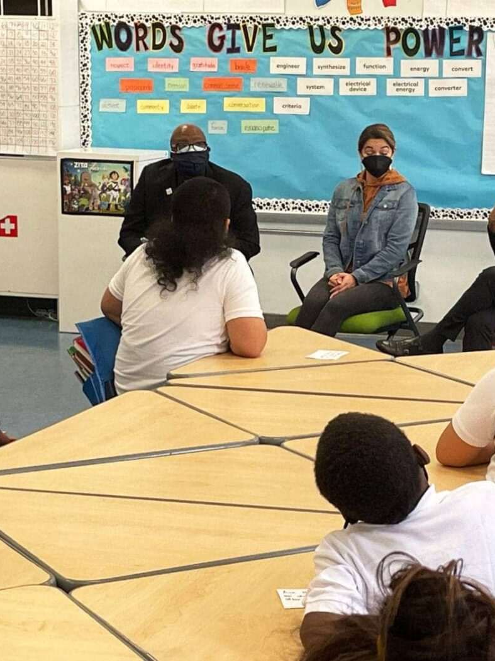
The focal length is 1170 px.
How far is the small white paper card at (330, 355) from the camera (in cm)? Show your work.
Edge pixels: (308, 355), (345, 356)
Physical size: about 12.1 cm
Size in the image = sqrt((345 - 308)^2 + (356 - 355)^2) = 37 px
Depth = focal length * physical size / size in the image = 1170 * 12.1 / 37 = 382.6 cm
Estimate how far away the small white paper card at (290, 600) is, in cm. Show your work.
Edge pixels: (276, 593), (306, 593)
Physical size: about 5.0 cm
Size in the image = 306 - 276 = 30 px
Depth = focal length * physical size / size in the image = 1170 * 5.0 / 30 = 195.0 cm
